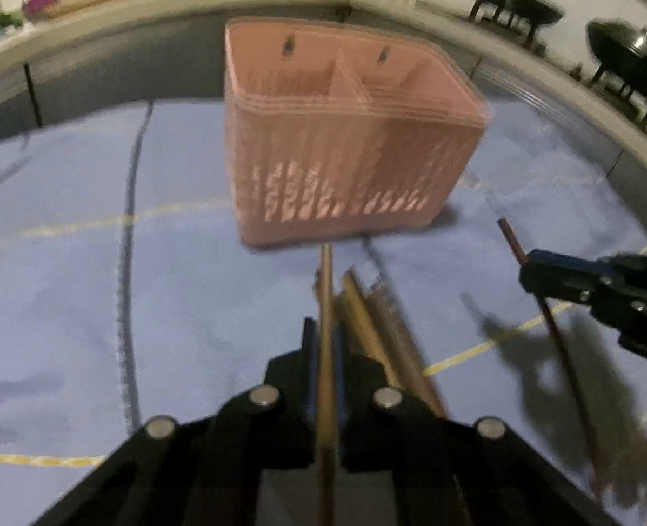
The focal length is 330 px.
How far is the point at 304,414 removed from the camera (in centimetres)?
7.5

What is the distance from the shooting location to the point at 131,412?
13.4 cm

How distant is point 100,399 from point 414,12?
854 millimetres

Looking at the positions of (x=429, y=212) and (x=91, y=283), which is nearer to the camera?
(x=91, y=283)

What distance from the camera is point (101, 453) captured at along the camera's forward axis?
0.12m

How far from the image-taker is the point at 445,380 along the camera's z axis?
0.18 m

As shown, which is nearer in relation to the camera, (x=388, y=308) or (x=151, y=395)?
(x=151, y=395)

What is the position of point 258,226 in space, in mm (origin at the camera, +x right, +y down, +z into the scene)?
(-39, -21, 195)

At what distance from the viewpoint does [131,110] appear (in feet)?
0.97

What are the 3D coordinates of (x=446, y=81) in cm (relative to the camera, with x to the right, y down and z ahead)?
(9.4, -13.8, 21.6)

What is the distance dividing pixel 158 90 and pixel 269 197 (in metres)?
0.49

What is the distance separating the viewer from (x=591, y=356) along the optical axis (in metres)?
0.21

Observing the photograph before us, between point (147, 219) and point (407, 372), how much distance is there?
0.20 meters

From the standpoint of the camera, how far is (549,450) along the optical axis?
16.0cm

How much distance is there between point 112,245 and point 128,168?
0.271ft

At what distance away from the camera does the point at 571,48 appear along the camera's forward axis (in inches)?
28.02

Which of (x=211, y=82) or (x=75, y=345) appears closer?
(x=75, y=345)
